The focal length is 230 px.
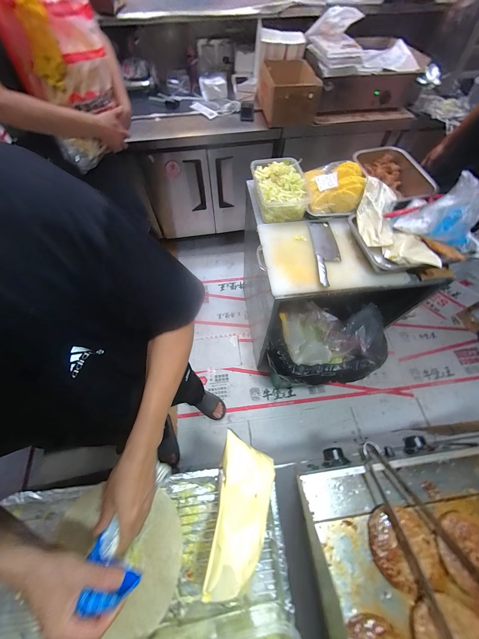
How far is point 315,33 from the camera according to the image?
3.569 ft

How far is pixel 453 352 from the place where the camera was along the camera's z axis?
137.1cm

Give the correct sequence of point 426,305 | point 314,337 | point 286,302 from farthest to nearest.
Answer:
point 426,305 > point 286,302 > point 314,337

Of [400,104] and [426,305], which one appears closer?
[400,104]

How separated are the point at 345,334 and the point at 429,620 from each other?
0.695m

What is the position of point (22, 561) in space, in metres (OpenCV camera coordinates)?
(-0.266, 0.297, 0.278)

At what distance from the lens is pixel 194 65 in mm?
1221

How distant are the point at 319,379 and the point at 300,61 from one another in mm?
1527

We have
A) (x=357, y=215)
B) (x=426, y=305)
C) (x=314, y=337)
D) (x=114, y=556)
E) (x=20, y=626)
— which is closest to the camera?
(x=114, y=556)

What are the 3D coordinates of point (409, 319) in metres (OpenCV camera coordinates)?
(1.139, 0.003, 1.515)

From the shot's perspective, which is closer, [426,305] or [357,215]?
[357,215]

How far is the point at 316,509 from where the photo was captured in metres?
0.381

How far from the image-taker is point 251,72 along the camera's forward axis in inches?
49.55

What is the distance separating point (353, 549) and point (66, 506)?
0.545 meters

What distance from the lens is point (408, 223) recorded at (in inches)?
28.22

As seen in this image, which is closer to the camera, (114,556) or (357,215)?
(114,556)

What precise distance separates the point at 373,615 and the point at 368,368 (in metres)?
0.632

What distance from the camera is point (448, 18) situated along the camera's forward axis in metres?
1.159

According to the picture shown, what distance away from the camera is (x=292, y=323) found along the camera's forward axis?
38.48 inches

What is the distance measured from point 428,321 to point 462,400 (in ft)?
1.616

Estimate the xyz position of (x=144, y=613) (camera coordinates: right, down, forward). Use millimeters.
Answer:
(-173, 535, 414)

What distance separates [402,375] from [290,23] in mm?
1934

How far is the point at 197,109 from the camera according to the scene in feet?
3.926
